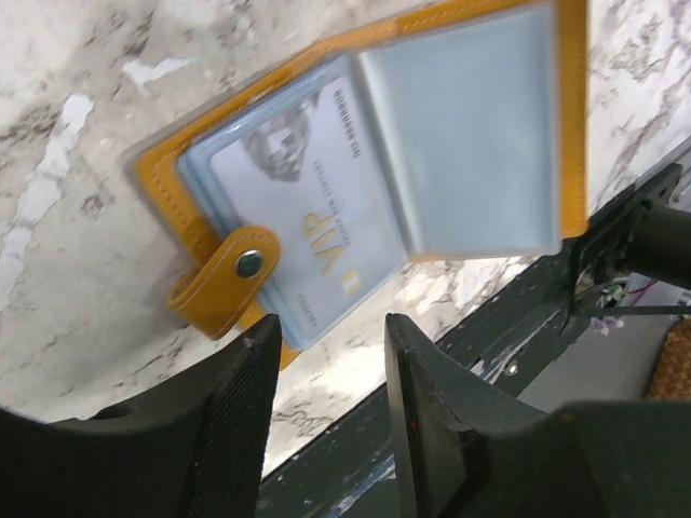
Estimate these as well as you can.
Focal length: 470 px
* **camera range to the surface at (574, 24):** 14.5 centimetres.
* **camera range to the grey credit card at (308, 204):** 16.2 centimetres.
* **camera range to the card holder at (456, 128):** 16.6 centimetres.
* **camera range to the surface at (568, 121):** 16.3 centimetres.
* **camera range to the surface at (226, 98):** 14.4 centimetres.
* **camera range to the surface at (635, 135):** 36.6 centimetres.
